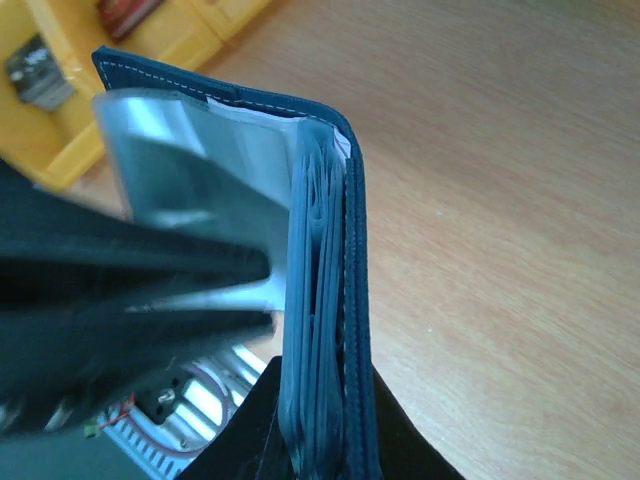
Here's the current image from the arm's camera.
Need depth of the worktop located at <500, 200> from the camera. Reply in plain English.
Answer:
The camera sees the worktop located at <500, 200> at a depth of 0.312 m.
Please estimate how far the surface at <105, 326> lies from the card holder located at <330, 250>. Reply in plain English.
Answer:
Measured in 3D, the distance from the surface at <105, 326> to the card holder located at <330, 250> is 0.051 m.
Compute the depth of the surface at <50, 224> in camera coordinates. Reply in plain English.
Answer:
Measured from the camera, the surface at <50, 224> is 0.087 m away.
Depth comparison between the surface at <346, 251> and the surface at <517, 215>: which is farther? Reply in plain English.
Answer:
In terms of distance to the camera, between the surface at <346, 251> and the surface at <517, 215> the larger belongs to the surface at <517, 215>.
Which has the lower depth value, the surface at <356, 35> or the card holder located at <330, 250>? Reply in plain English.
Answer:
Depth-wise, of the surface at <356, 35> and the card holder located at <330, 250>, the nearer is the card holder located at <330, 250>.
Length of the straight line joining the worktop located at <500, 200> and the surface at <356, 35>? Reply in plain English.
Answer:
A straight line from the worktop located at <500, 200> to the surface at <356, 35> would be 0.193 m long.
